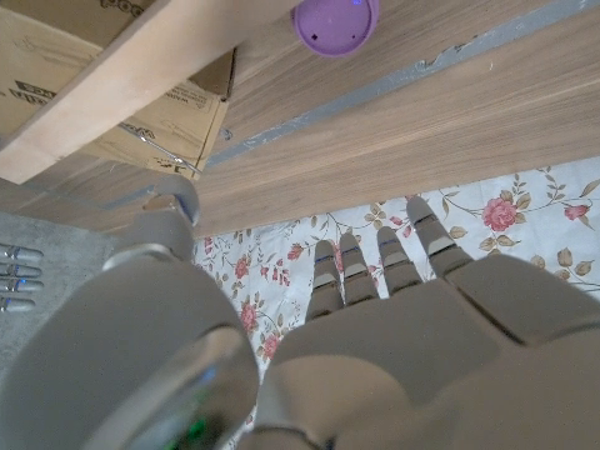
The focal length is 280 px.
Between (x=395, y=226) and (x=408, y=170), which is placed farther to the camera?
(x=395, y=226)

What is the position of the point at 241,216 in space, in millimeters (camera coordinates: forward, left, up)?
(650, 129, 16)

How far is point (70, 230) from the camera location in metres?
0.768

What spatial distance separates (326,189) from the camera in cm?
48.9

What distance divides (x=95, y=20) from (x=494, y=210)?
1.622ft

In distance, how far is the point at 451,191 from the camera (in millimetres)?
460

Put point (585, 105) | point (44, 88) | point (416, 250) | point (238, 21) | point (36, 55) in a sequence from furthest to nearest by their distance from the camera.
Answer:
point (416, 250), point (585, 105), point (44, 88), point (36, 55), point (238, 21)

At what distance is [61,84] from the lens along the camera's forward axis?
197 millimetres

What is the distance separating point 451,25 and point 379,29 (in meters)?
0.055

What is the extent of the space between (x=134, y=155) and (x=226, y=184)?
0.217 m

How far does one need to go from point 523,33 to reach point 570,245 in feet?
0.956

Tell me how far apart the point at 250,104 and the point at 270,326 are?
0.483 m

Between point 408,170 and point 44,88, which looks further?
point 408,170

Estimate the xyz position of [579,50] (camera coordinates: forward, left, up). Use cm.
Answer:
(21.5, -23.6, 13.5)

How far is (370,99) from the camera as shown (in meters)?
0.285

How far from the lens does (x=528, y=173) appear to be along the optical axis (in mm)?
396

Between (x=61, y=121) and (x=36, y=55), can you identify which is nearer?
(x=36, y=55)

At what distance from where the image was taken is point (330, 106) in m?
0.298

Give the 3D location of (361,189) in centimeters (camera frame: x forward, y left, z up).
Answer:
(48.2, -11.1, 5.7)

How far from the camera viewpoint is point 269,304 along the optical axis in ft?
2.192

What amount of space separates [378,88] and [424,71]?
43 mm

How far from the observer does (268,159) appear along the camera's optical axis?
0.407 m

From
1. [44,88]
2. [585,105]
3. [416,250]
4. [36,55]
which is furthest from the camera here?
[416,250]
